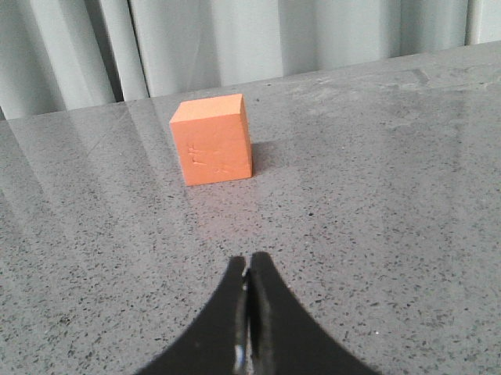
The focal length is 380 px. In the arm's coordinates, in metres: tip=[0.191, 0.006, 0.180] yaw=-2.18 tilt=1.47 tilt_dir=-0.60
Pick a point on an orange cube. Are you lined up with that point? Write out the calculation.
Orange cube: at (214, 139)
Spot straight below the gripper: below the image
Offset right in the image ≈ -0.038 m
Offset up in the image ≈ 0.214 m
Image right, in the arm's axes = (cos(yaw), sin(yaw)) = (cos(-2.18), sin(-2.18)) = (-0.572, -0.820)
Image up, in the arm's axes = (-sin(yaw), cos(yaw)) = (0.820, -0.572)
Move = offset right * image right + offset up * image up = -0.038 * (-0.572, -0.820) + 0.214 * (0.820, -0.572) = (0.197, -0.091) m
Target = tip + move = (0.191, 0.006) + (0.197, -0.091) = (0.388, -0.085) m
Distance to move = sqrt(0.197^2 + (-0.091)^2) = 0.217 m
Lined up (within 0.02 m)? 0.217 >= 0.02, so no
